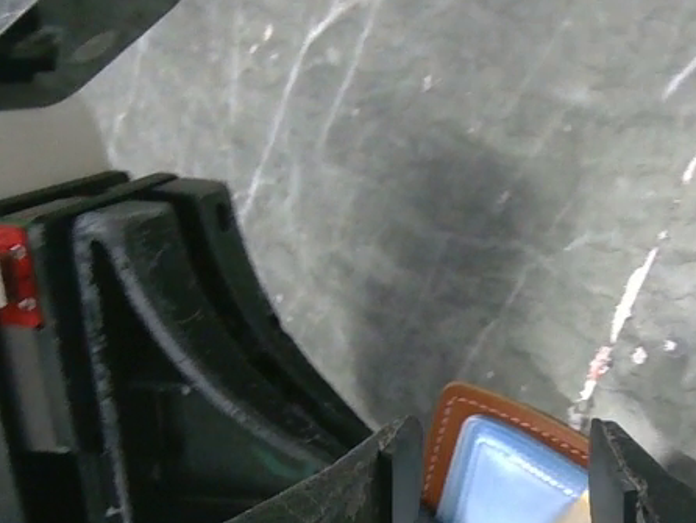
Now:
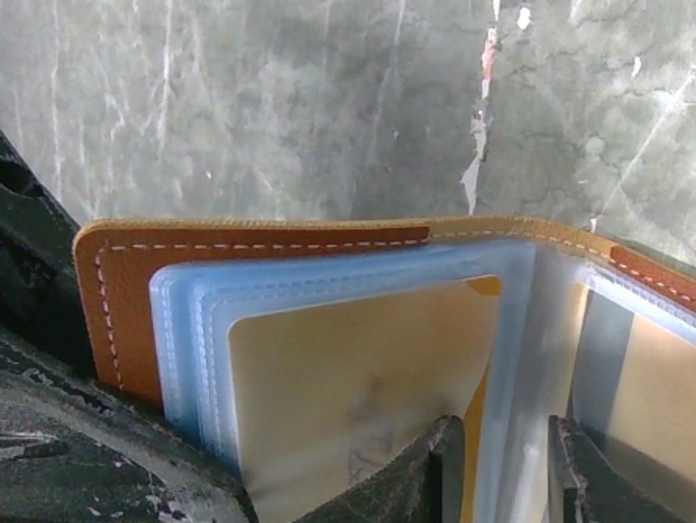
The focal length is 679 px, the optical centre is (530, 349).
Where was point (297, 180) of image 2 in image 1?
[376, 354]
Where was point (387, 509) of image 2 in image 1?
on the gripper
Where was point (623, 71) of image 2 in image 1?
out of view
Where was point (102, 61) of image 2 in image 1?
[179, 140]
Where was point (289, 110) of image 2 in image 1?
[382, 295]
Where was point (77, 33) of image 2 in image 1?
[156, 102]
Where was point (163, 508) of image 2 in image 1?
out of view
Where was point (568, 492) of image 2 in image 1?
on the gripper
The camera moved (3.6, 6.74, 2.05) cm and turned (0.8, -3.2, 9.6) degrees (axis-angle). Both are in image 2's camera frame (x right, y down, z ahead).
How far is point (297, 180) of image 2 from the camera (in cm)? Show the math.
Same point in image 1: (376, 354)
Lens distortion: small
With the camera's turn undone = (376, 354) rotated by (-0.8, 3.2, -9.6) degrees = (419, 386)
Disparity in y = 386 - 180 = 206 px
Pixels from centre = 386 - 349 = 37 px
Depth = (focal length * move down - pixels from centre * move ahead) / disparity = (679 * 6.74 - 37 * 2.05) / 206 = (4576.46 - 75.85) / 206 = 4500.61 / 206 = 21.8 cm
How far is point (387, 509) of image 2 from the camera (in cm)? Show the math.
Same point in image 1: it moves with the camera, so can't triangulate
Estimated depth ≈ 9.2 cm
